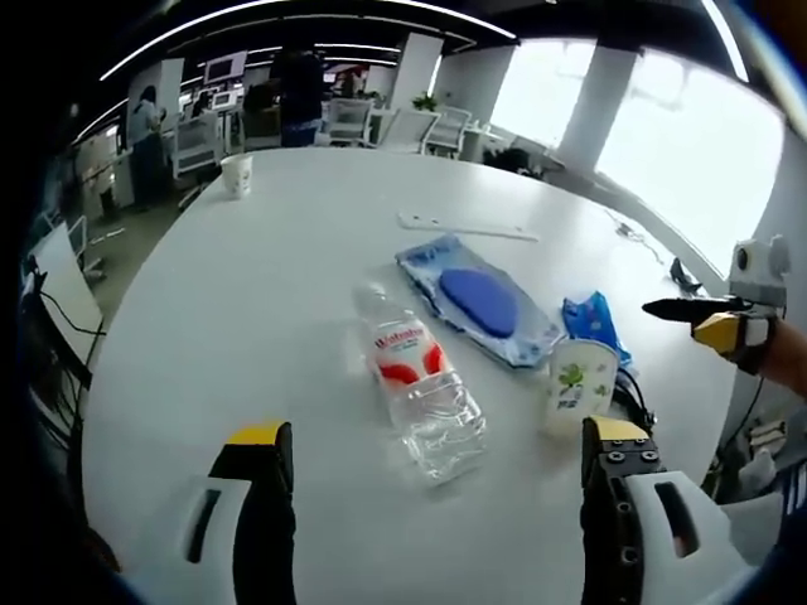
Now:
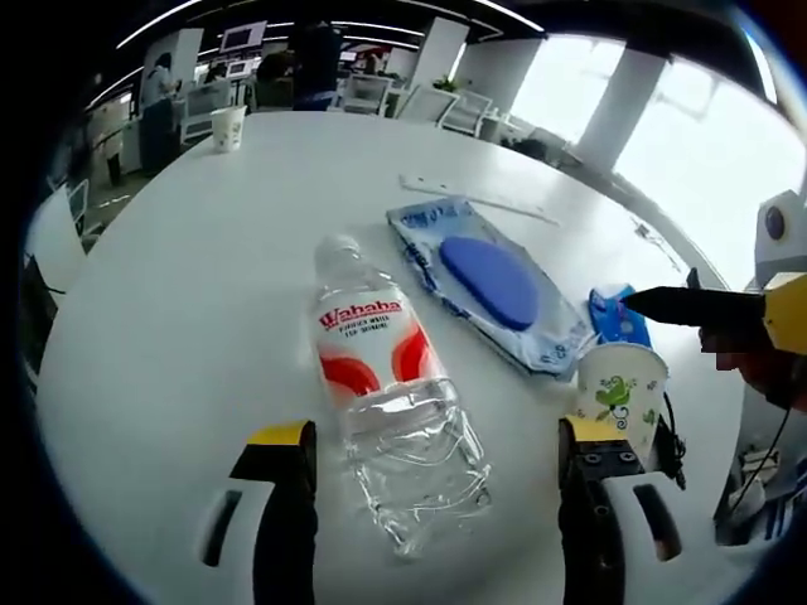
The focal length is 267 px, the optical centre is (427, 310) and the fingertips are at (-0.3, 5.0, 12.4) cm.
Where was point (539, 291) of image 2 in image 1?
[517, 306]
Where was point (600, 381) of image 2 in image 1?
[562, 368]
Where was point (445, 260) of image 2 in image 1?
[445, 290]
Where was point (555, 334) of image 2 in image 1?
[531, 338]
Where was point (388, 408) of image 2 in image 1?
[422, 393]
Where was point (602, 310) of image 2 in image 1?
[573, 315]
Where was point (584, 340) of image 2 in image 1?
[555, 340]
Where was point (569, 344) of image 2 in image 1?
[542, 344]
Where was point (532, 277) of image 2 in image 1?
[512, 295]
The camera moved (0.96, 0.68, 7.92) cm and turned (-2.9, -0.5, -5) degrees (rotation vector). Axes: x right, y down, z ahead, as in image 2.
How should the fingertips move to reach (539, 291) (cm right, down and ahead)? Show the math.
Same point in image 1: (517, 306)
Lens distortion: too large to triangulate
Estimated depth ≈ 24.2 cm
Right of the camera ≈ 10.7 cm
Down from the camera ≈ -1.8 cm
From the fingertips = (right, down, depth) - fingertips = (10.7, -1.8, 24.2) - (-0.3, 5.0, 12.4) = (11.0, -6.8, 11.8) cm
Between the fingers? no
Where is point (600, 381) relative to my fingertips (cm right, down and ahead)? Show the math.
Same point in image 1: (562, 368)
Lens distortion: too large to triangulate
Estimated depth ≈ 13.7 cm
Right of the camera ≈ 10.8 cm
Down from the camera ≈ 4.4 cm
From the fingertips = (right, down, depth) - fingertips = (10.8, 4.4, 13.7) - (-0.3, 5.0, 12.4) = (11.1, -0.6, 1.3) cm
Between the fingers? no
